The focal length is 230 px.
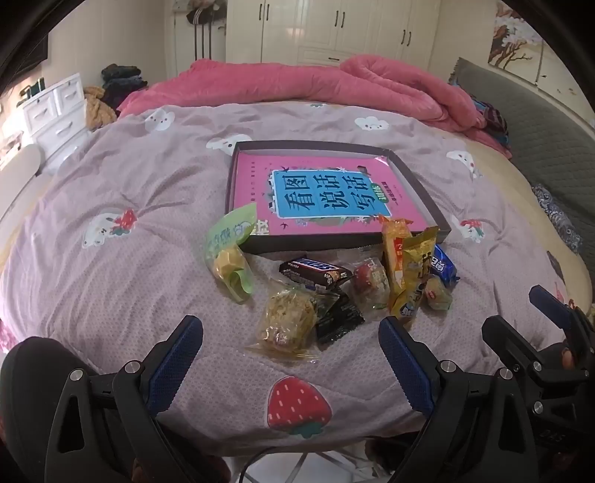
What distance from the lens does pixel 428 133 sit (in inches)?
22.41

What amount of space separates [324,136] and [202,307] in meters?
0.418

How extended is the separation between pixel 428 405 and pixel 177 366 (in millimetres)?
97

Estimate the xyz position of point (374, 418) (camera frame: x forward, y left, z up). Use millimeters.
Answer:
(166, -77, -155)

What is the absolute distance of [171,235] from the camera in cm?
24.3

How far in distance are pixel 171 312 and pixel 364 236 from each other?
0.223m

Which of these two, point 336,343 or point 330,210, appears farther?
point 330,210

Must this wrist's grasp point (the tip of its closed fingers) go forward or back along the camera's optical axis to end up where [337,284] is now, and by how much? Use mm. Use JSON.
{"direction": "forward", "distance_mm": 67}

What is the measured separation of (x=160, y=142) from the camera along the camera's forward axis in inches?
15.26

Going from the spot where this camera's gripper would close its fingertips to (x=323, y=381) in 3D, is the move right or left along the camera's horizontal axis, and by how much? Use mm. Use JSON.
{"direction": "right", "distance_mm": 27}

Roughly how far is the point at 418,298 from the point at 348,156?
0.325m

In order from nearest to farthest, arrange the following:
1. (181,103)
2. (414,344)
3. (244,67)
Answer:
(414,344)
(181,103)
(244,67)

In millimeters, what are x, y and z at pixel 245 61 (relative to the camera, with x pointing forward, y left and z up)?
(1832, 518, 2137)

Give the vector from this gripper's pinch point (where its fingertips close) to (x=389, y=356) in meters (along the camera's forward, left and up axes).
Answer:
(-0.033, -0.047, -0.015)

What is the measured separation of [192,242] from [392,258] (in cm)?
21.5

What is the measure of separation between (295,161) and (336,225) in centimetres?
16.5

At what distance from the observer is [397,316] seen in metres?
0.199

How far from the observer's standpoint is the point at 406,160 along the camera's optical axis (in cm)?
41.8

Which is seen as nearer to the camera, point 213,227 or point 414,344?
point 414,344

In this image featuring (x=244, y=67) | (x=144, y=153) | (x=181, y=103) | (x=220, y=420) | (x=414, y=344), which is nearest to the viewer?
(x=414, y=344)

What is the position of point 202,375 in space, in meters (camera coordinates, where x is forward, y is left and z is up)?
(0.175, 0.081, -0.109)

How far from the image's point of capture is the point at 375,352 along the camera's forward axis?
0.634 feet

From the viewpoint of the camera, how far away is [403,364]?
0.081m

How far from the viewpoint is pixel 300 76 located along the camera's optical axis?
24.64 inches

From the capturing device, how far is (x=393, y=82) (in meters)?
0.749

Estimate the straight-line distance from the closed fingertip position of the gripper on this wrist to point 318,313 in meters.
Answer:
0.062

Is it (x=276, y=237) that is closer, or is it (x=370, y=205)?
(x=276, y=237)
